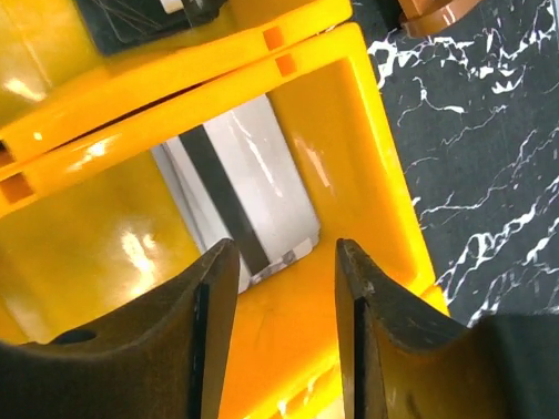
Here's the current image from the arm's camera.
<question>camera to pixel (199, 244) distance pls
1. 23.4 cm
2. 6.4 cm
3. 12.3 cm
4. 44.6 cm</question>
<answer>1</answer>
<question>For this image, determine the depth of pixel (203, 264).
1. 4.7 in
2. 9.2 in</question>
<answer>1</answer>
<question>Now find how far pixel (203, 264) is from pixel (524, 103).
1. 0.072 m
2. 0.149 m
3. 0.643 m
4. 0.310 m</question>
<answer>4</answer>
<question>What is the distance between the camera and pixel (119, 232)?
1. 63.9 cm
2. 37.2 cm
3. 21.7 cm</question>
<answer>3</answer>
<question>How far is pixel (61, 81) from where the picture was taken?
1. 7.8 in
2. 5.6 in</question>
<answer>1</answer>
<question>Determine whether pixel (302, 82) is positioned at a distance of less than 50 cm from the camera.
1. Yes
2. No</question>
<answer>1</answer>
